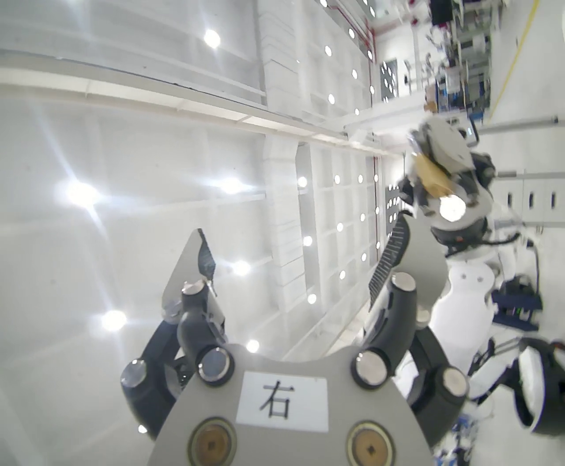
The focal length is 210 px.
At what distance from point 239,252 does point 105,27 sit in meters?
5.65

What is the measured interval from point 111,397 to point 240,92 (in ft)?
25.71

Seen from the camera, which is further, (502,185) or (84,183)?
(84,183)

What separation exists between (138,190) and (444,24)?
675.7 cm

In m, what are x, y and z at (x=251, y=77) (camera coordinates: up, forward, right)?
(3.881, 5.614, -0.880)

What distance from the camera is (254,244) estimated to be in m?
6.04

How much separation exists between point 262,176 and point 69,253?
4.66 metres

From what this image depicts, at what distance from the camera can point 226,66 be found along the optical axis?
518.4 cm

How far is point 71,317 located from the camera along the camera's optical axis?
3.72 metres

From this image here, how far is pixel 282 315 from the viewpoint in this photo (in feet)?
21.36

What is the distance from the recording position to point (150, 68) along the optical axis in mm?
4222

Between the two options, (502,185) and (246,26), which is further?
(246,26)

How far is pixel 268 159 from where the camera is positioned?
234.55 inches

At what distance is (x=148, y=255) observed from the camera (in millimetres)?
4541

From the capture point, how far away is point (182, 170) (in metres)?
4.83

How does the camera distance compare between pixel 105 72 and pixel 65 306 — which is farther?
pixel 65 306

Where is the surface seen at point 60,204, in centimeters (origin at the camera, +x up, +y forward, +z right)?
(28.0, 357.7, -415.2)

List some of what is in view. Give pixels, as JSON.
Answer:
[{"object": "padlock", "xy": [428, 173]}]
